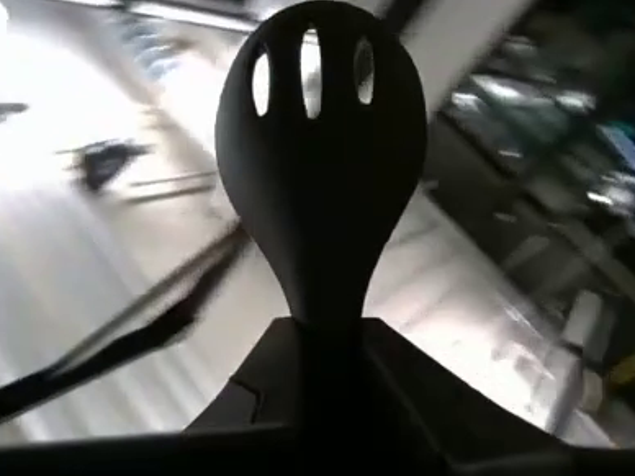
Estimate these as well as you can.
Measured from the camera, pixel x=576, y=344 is 3317 millimeters away.
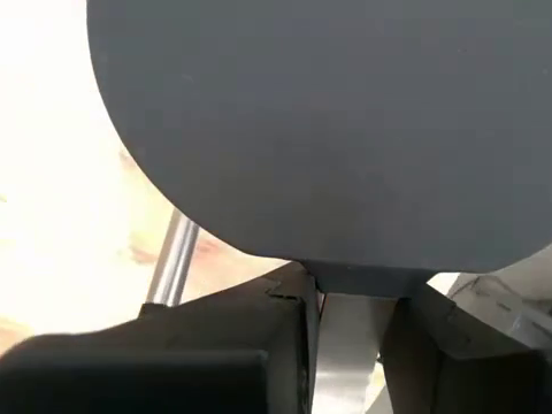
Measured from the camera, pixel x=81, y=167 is 288 millimeters away.
